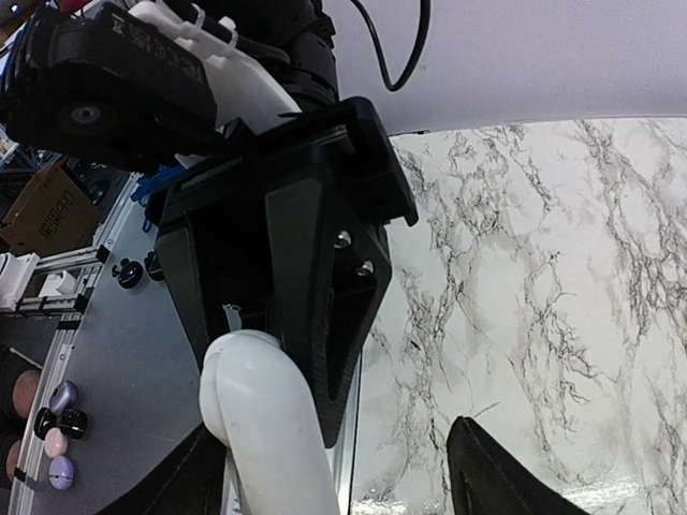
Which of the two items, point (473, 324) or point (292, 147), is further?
point (473, 324)

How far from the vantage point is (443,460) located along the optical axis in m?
0.283

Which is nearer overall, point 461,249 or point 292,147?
point 292,147

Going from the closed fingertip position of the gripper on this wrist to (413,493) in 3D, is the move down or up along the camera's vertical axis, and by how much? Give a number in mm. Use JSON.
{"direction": "down", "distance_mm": 157}

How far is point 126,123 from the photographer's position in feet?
0.240

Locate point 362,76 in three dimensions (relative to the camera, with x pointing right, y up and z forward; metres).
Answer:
(0.045, 0.288, 0.551)

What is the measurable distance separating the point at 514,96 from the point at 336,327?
56.9cm

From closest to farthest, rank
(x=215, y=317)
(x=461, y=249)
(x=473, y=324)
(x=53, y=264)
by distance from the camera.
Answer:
(x=215, y=317) → (x=473, y=324) → (x=461, y=249) → (x=53, y=264)

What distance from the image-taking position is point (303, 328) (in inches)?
3.82

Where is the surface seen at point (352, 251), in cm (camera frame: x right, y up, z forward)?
(0.6, 0.1, 11.9)

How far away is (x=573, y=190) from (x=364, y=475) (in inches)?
16.26

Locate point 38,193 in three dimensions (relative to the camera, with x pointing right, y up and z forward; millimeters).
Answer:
(-1942, 401, 1864)

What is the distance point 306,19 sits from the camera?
0.497 ft

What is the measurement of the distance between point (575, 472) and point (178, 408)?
0.426 m

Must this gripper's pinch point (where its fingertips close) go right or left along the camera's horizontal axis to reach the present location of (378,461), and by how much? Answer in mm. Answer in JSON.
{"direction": "right", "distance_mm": 39}

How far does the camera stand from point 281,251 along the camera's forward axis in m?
0.103

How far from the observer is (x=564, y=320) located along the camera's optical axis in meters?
0.320

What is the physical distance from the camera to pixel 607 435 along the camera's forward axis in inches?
9.56

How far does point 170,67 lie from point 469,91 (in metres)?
0.567

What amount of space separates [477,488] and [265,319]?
0.329ft

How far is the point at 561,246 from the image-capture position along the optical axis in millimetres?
367

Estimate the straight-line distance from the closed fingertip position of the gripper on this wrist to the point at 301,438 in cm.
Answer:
2.6

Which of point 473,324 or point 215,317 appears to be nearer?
point 215,317

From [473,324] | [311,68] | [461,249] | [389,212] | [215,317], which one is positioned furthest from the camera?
[461,249]

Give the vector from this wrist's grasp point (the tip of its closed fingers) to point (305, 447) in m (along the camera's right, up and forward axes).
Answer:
(-0.007, 0.010, -0.021)

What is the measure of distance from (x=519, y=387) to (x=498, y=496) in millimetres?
284

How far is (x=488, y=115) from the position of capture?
0.556 metres
